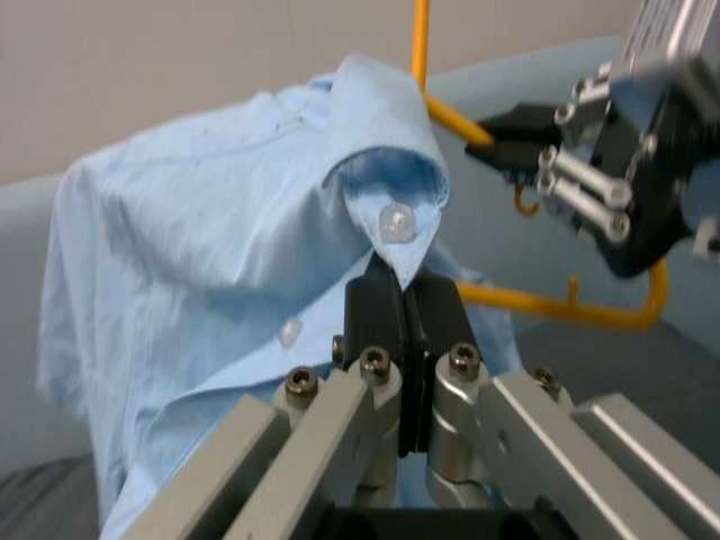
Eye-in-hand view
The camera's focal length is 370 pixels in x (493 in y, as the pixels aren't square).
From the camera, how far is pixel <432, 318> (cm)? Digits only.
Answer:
11.3
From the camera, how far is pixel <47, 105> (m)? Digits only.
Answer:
0.616
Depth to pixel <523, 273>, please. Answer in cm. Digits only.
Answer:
67.0
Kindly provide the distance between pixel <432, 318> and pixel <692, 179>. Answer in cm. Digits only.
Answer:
10.9
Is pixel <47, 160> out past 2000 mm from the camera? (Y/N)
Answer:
N
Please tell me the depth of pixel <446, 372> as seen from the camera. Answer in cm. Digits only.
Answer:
9.7
